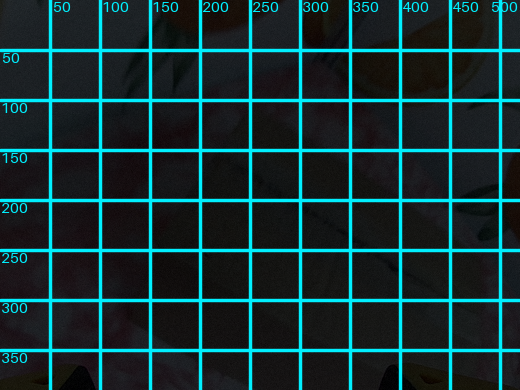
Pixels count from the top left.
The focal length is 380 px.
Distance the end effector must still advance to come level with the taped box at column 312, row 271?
The taped box at column 312, row 271: 0.099 metres.

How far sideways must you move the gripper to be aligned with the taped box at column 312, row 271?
Maybe 0.052 metres right.

